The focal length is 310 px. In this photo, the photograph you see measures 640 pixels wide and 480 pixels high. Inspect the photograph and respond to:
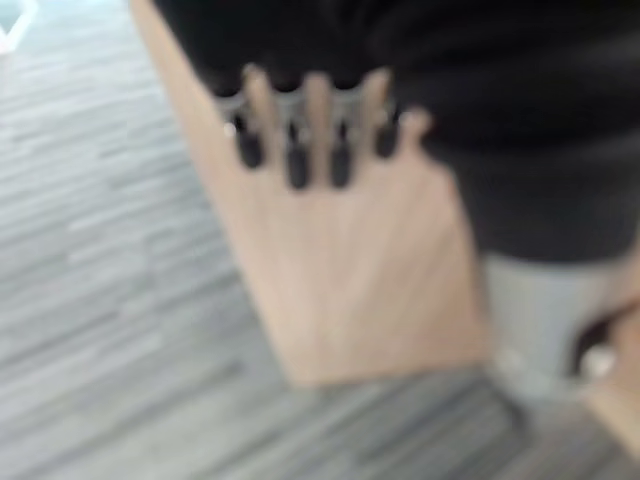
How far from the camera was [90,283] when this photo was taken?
0.56m

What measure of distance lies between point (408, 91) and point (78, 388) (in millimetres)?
585

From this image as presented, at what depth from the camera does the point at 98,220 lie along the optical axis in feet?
2.16

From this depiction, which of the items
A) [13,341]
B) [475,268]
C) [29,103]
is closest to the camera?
[475,268]

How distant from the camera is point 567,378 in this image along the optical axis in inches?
4.12

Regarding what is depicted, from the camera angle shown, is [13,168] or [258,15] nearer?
[258,15]

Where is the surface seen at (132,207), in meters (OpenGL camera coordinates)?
(-0.422, 0.110, -0.681)

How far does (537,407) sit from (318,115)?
0.14 metres

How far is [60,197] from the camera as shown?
0.70 m

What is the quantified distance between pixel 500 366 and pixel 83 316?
0.62 metres

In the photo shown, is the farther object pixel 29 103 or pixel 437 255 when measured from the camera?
pixel 29 103

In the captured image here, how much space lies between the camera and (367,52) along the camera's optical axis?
71 mm

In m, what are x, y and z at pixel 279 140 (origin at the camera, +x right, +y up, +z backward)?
(-0.019, 0.047, -0.126)

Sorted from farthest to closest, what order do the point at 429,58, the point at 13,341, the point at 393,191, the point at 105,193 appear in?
1. the point at 105,193
2. the point at 13,341
3. the point at 393,191
4. the point at 429,58

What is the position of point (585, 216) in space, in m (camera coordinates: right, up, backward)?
(0.057, 0.009, -0.068)

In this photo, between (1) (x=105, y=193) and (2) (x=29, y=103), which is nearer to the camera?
(1) (x=105, y=193)

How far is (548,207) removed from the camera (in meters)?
0.07

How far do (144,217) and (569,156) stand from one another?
742 millimetres

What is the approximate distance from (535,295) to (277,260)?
158 millimetres

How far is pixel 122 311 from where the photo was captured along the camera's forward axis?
52.6cm

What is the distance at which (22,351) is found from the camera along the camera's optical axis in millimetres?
489

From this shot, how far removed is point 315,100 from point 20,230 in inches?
32.72

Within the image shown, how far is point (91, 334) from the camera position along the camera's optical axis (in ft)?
1.65
